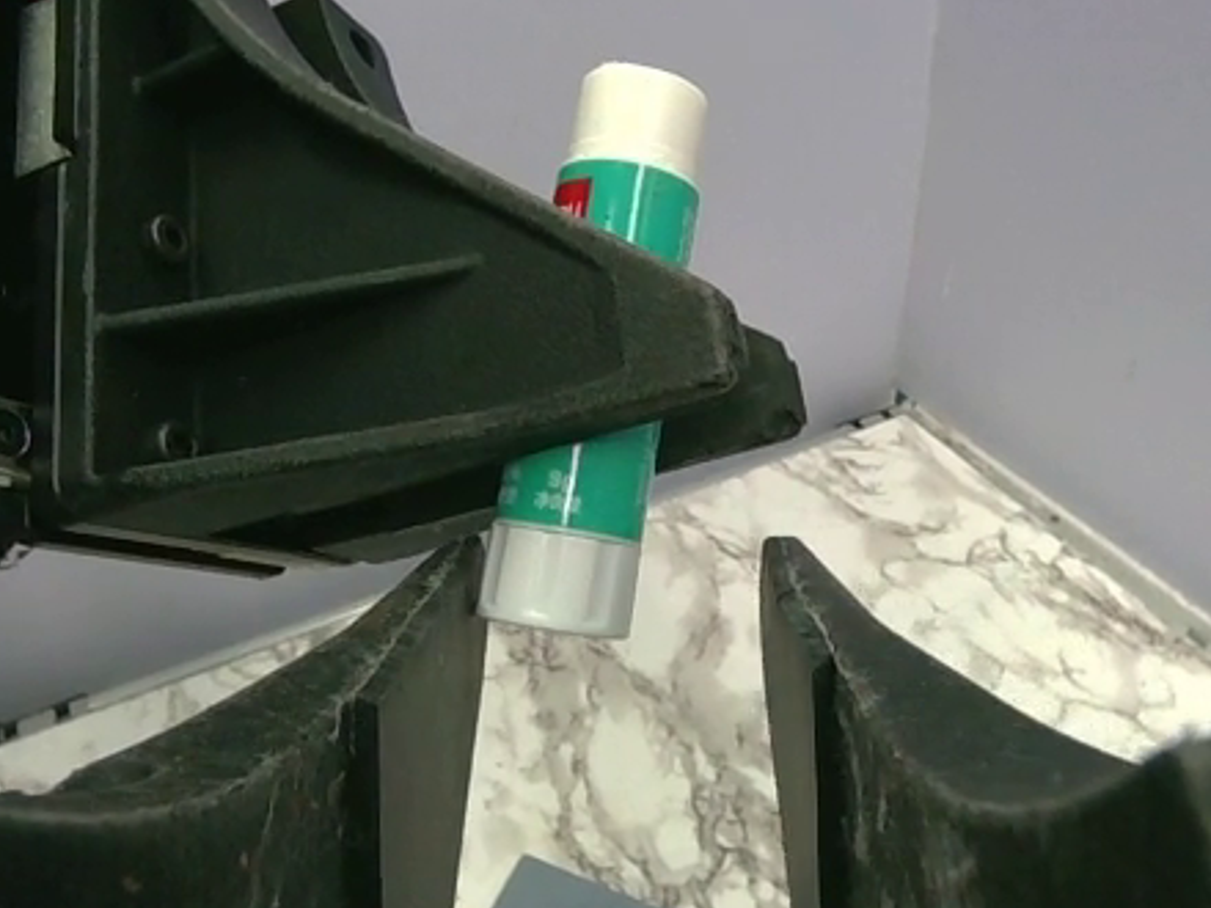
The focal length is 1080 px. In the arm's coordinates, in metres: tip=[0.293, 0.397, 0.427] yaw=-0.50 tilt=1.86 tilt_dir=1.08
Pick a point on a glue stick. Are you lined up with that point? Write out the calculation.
Glue stick: pixel (571, 510)
Going straight down, the gripper lands at: (626, 564)
Offset right in the picture ≈ -0.006 m
Offset up in the picture ≈ -0.010 m (measured parallel to the ground, though from here the point appears above the landing spot)
Picture right, in the arm's axes = (cos(yaw), sin(yaw)) = (cos(-0.50), sin(-0.50)) = (0.878, -0.479)
Picture up, in the arm's axes = (-sin(yaw), cos(yaw)) = (0.479, 0.878)
Move = offset right × picture right + offset up × picture up = -0.006 × (0.878, -0.479) + (-0.010) × (0.479, 0.878) = (-0.010, -0.006) m
New position = tip + move = (0.293, 0.397) + (-0.010, -0.006) = (0.283, 0.391) m
Distance to move = √((-0.010)² + (-0.006)²) = 0.012 m
Lined up (within 0.02 m)? 0.012 < 0.02, so yes
